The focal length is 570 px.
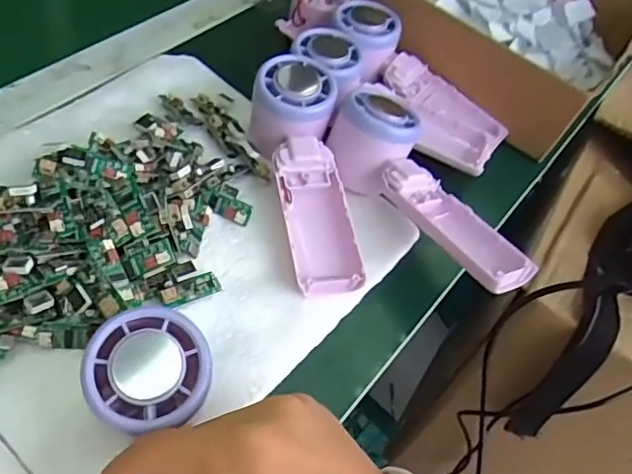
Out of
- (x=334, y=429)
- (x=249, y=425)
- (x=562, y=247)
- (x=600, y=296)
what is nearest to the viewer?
(x=249, y=425)

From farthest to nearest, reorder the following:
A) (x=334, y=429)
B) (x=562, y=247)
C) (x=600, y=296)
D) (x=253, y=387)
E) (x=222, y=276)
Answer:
(x=562, y=247) > (x=600, y=296) > (x=222, y=276) > (x=253, y=387) > (x=334, y=429)

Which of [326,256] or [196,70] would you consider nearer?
[326,256]

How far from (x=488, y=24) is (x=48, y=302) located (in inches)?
16.42

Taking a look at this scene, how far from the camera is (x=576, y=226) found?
0.451 metres

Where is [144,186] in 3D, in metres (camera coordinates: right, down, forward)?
(-0.110, -0.032, 0.358)

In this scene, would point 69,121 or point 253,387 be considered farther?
point 69,121

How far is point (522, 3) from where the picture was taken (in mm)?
524

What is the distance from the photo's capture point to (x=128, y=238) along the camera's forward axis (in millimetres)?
314

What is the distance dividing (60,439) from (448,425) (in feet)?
1.190

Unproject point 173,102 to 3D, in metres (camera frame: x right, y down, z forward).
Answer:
(-0.104, -0.098, 0.411)

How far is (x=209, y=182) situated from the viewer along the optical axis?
1.227 feet

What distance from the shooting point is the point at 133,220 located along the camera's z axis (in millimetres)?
316

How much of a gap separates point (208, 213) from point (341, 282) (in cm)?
9.5

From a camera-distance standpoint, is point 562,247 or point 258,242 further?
point 562,247

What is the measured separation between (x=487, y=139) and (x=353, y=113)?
12.0 cm

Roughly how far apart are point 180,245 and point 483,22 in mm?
340

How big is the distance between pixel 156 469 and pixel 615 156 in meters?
0.460

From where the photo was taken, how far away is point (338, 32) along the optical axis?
17.13 inches

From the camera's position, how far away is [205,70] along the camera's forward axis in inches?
17.45

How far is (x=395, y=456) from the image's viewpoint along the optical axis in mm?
613

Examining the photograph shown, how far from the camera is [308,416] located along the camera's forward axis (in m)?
0.233

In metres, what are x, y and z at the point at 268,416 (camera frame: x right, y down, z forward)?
(-0.018, 0.067, 0.214)
